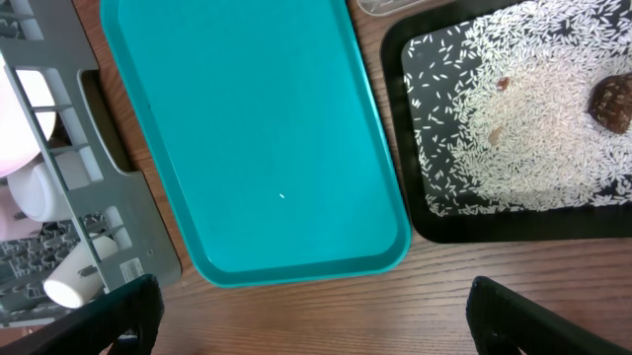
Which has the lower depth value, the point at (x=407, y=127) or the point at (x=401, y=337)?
point at (x=407, y=127)
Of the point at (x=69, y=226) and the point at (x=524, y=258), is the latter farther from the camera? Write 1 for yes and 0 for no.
0
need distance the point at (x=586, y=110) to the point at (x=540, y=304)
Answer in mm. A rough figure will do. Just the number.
174
